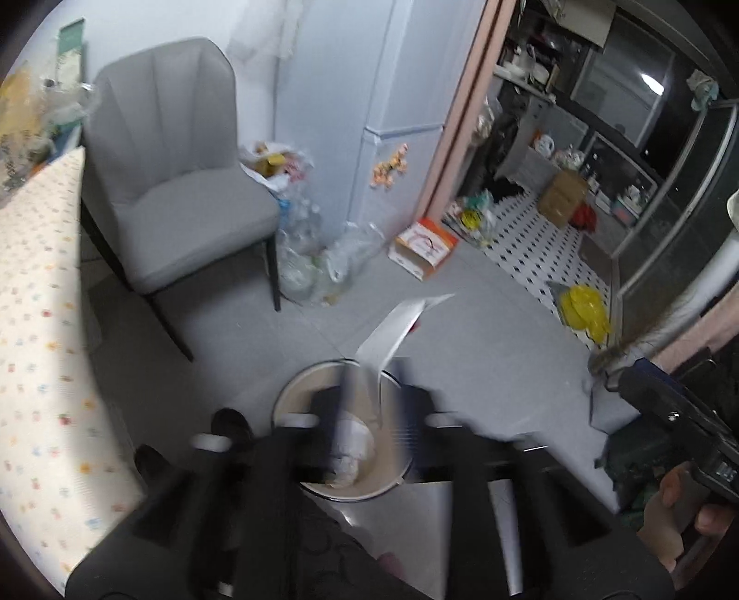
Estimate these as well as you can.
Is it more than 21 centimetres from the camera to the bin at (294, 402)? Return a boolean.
true

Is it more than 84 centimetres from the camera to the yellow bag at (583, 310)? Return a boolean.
true

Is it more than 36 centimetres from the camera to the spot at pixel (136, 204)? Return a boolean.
true

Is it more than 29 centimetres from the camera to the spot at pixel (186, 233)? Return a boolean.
true

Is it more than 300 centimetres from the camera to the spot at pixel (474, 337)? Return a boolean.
false

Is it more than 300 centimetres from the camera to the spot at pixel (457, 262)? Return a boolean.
false

